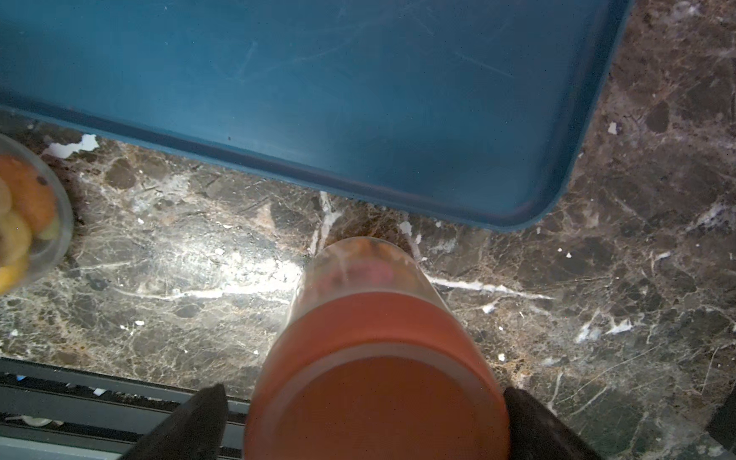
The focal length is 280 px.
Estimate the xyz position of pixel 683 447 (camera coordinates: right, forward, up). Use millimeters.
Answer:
(266, 239, -171)

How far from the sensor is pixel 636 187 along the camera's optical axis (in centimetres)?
19.1

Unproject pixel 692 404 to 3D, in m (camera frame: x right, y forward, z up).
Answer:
(0.262, 0.230, -0.132)

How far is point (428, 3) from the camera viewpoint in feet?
0.511

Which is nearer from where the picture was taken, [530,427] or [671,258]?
[530,427]

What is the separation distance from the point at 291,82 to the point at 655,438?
14.76 inches

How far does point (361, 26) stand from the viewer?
156mm

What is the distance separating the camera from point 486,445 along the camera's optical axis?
3.04 inches

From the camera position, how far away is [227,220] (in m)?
0.173

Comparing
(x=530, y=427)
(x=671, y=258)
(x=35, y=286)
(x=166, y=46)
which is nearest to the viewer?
(x=530, y=427)

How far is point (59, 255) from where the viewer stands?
0.517 feet

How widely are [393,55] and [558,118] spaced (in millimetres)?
105

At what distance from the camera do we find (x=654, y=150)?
187 mm

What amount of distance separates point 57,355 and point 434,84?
0.289 m

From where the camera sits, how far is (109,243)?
0.170 meters

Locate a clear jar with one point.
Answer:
(354,275)

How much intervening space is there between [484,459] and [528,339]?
0.154 m

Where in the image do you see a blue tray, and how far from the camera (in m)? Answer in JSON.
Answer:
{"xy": [354, 65], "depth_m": 0.159}

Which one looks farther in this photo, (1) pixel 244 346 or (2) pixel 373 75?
(1) pixel 244 346
